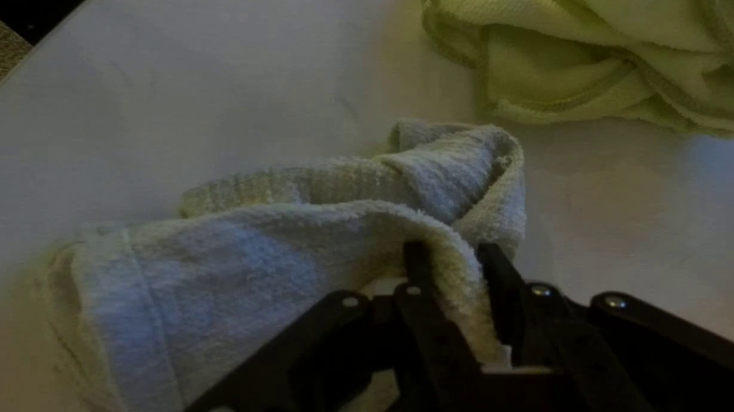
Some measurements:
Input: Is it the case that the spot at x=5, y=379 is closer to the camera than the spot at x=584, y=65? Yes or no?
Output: Yes
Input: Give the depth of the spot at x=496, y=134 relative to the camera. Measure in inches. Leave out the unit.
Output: 6.9
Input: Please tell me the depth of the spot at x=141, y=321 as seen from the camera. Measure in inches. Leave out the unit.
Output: 5.6
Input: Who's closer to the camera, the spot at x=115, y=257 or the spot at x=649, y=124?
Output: spot at x=115, y=257
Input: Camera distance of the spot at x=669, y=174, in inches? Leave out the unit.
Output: 8.9
